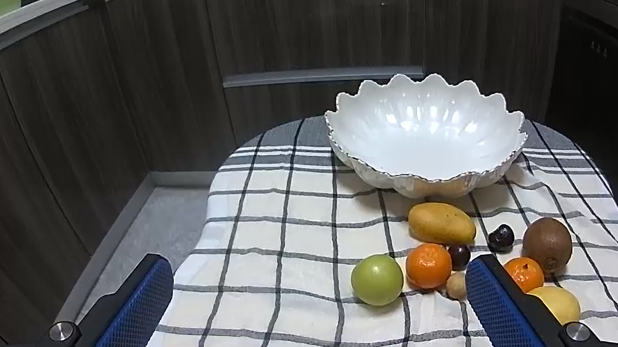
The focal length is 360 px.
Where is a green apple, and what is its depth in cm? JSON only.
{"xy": [376, 275], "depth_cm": 29.5}
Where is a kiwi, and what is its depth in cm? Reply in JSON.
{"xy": [546, 241], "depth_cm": 29.3}
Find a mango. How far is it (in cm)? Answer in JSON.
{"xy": [433, 223], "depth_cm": 35.7}
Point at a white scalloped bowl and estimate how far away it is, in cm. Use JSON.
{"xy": [430, 137], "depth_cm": 54.2}
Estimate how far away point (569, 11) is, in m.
0.706
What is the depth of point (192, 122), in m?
1.108
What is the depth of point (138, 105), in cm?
108.5
